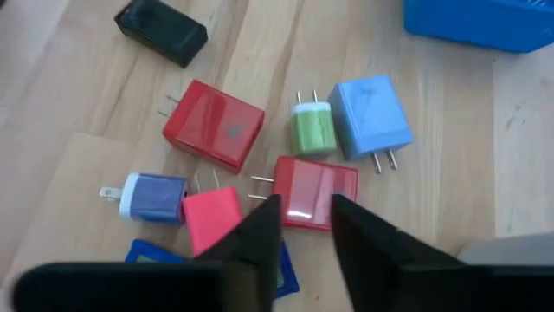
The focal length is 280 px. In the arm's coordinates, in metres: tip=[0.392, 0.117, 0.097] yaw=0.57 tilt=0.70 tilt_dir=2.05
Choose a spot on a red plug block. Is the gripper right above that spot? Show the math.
Red plug block: at (214, 122)
Going straight down, the gripper lands at: (287, 223)
Error right in the picture ~ -0.049 m
Error up in the picture ~ 0.063 m
Picture right, in the arm's axes = (cos(yaw), sin(yaw)) = (cos(0.57), sin(0.57)) = (0.842, 0.540)
Picture up, in the arm's axes = (-sin(yaw), cos(yaw)) = (-0.540, 0.842)
Move = error right * picture right + error up * picture up = -0.049 * (0.842, 0.540) + 0.063 * (-0.540, 0.842) = (-0.075, 0.027) m
New position = tip + move = (0.392, 0.117) + (-0.075, 0.027) = (0.317, 0.144) m
Length of the move = sqrt((-0.075)**2 + 0.027**2) = 0.080 m
Lined up (within 0.02 m)? 0.080 >= 0.02, so no
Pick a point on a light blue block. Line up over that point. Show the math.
Light blue block: at (372, 126)
Going straight down, the gripper lands at: (287, 223)
Error right in the picture ~ 0.060 m
Error up in the picture ~ 0.066 m
Picture right, in the arm's axes = (cos(yaw), sin(yaw)) = (cos(0.57), sin(0.57)) = (0.842, 0.540)
Picture up, in the arm's axes = (-sin(yaw), cos(yaw)) = (-0.540, 0.842)
Move = error right * picture right + error up * picture up = 0.060 * (0.842, 0.540) + 0.066 * (-0.540, 0.842) = (0.015, 0.088) m
New position = tip + move = (0.392, 0.117) + (0.015, 0.088) = (0.407, 0.205) m
Length of the move = sqrt(0.015**2 + 0.088**2) = 0.089 m
Lined up to begin with (within 0.02 m)? 0.089 >= 0.02, so no
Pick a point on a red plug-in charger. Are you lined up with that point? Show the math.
Red plug-in charger: at (306, 181)
Going straight down, the gripper lands at: (287, 223)
Error right in the picture ~ 0.012 m
Error up in the picture ~ 0.026 m
Picture right, in the arm's axes = (cos(yaw), sin(yaw)) = (cos(0.57), sin(0.57)) = (0.842, 0.540)
Picture up, in the arm's axes = (-sin(yaw), cos(yaw)) = (-0.540, 0.842)
Move = error right * picture right + error up * picture up = 0.012 * (0.842, 0.540) + 0.026 * (-0.540, 0.842) = (-0.004, 0.028) m
New position = tip + move = (0.392, 0.117) + (-0.004, 0.028) = (0.388, 0.145) m
Length of the move = sqrt((-0.004)**2 + 0.028**2) = 0.028 m
Lined up (within 0.02 m)? 0.028 >= 0.02, so no
